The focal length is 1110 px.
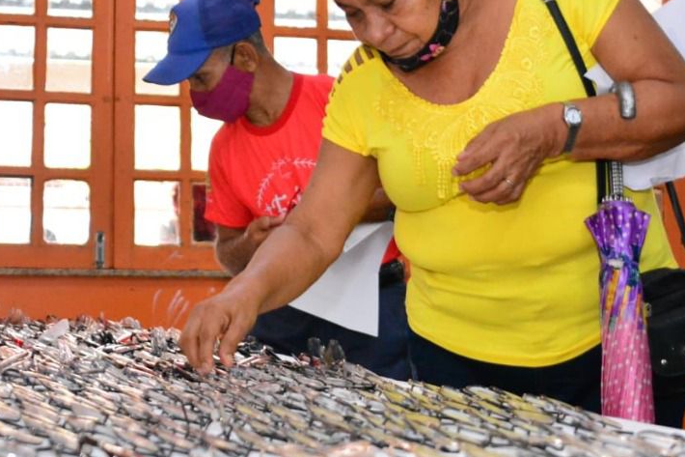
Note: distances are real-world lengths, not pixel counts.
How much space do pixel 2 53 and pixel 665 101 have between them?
350cm

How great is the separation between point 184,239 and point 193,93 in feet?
6.02

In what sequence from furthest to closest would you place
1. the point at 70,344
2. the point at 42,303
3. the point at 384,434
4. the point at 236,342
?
the point at 42,303 → the point at 70,344 → the point at 236,342 → the point at 384,434

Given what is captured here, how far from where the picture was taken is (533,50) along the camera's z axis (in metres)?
1.91

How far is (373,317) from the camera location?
8.41 ft

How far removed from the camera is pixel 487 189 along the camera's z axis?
5.77ft

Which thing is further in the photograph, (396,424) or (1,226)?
(1,226)

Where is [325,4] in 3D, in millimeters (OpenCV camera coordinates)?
(-76, -1000, 4970)

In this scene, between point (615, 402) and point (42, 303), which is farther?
point (42, 303)

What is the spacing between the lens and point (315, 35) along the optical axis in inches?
195

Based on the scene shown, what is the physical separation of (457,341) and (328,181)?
40 cm

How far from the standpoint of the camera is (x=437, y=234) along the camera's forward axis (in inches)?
79.8

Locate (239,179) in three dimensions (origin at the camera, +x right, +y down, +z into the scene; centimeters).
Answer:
(-28, -13, 300)

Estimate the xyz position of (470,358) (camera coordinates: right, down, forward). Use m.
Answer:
(0.23, 0.24, 2.03)

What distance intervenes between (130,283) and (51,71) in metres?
0.97

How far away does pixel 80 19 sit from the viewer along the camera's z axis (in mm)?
4719

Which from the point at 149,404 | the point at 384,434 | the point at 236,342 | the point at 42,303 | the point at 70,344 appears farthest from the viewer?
the point at 42,303

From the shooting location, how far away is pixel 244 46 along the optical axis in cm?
295

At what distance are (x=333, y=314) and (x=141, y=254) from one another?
227 centimetres

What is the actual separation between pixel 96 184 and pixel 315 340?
8.33 ft

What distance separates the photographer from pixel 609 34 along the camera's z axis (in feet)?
6.14

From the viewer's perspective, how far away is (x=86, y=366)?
2.10 meters

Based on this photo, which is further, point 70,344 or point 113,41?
point 113,41
